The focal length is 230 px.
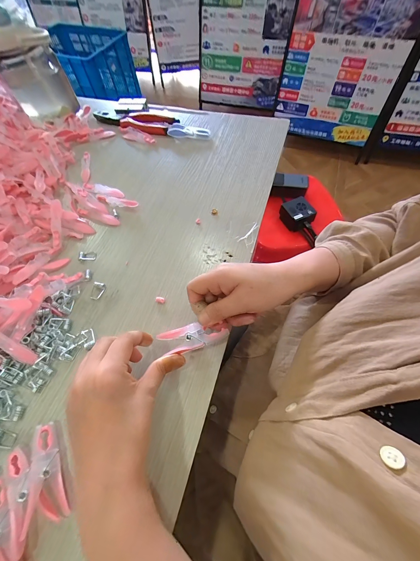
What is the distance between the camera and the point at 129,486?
160mm

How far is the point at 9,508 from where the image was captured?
0.677 ft

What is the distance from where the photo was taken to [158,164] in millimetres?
431

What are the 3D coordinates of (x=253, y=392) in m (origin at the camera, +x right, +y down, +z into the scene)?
(0.059, 0.151, 0.313)

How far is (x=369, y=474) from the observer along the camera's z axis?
0.127 meters

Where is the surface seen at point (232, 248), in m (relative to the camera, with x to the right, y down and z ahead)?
(0.032, -0.046, 0.331)

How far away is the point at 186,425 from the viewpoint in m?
0.238

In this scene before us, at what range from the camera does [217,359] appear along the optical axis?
0.861 feet

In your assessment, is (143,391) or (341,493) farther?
(143,391)

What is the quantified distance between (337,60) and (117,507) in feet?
8.346

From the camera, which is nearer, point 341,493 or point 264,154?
point 341,493

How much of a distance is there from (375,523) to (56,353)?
1.030ft

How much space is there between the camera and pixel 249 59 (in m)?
1.948

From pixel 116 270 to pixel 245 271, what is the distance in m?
0.195

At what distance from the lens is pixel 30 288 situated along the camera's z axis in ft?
0.991

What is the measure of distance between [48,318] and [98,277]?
7.7cm

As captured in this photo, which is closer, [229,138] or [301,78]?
[229,138]

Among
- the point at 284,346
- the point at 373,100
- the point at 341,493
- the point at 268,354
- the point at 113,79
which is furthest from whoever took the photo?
the point at 113,79

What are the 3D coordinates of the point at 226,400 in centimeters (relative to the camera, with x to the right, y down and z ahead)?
(2.3, 17.0, 32.8)

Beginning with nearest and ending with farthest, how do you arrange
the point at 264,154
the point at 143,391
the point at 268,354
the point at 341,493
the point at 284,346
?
the point at 341,493, the point at 143,391, the point at 284,346, the point at 268,354, the point at 264,154

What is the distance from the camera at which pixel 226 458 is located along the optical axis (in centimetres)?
28.6

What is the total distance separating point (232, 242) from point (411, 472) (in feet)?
0.897

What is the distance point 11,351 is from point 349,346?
13.53 inches
